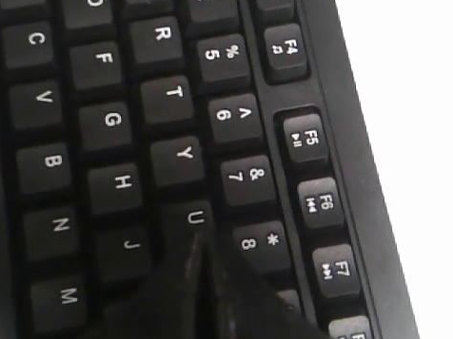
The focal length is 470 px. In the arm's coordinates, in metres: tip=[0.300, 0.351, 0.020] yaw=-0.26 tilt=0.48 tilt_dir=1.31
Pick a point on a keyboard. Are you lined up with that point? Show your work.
Keyboard: at (138, 100)
Going straight down, the gripper lands at: (202, 284)
Gap right in the image ≈ -0.019 m
Gap up in the image ≈ 0.053 m
Image right, in the arm's axes = (cos(yaw), sin(yaw)) = (cos(-0.26), sin(-0.26)) = (0.966, -0.257)
Image up, in the arm's axes = (-sin(yaw), cos(yaw)) = (0.257, 0.966)
Move = gap right × image right + gap up × image up = -0.019 × (0.966, -0.257) + 0.053 × (0.257, 0.966) = (-0.005, 0.056) m
Goal = tip + move = (0.300, 0.351) + (-0.005, 0.056) = (0.295, 0.407) m
Length of the move = √((-0.005)² + 0.056²) = 0.056 m
Lined up (within 0.02 m)? 0.056 ≥ 0.02, so no
